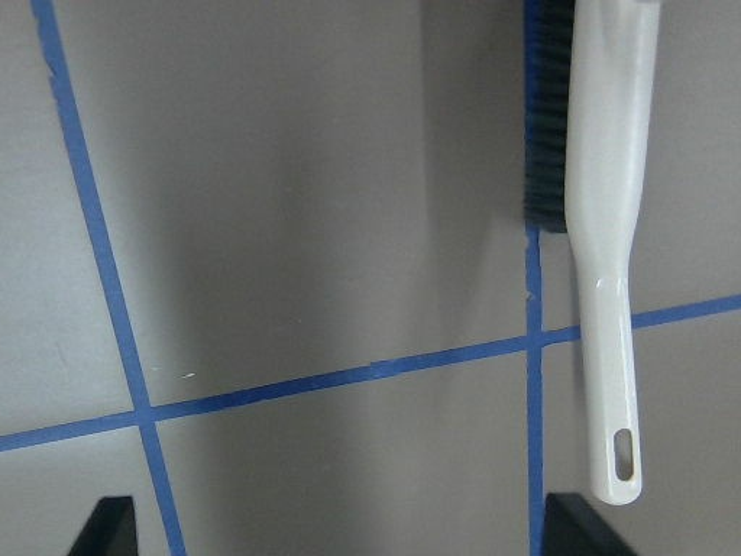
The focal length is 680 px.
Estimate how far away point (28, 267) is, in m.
0.363
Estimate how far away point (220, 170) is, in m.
0.356
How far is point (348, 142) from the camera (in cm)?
35.9
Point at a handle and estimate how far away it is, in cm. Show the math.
Location: (614, 437)
Opposite edges: (603, 276), (617, 504)
Size in pixels = sqrt((617 - 603)^2 + (504 - 276)^2) = 228 px
Real size ≈ 11.8 cm
Distance from the camera = focal length * real size / size in pixels = 680 * 11.8 / 228 = 35.2 cm
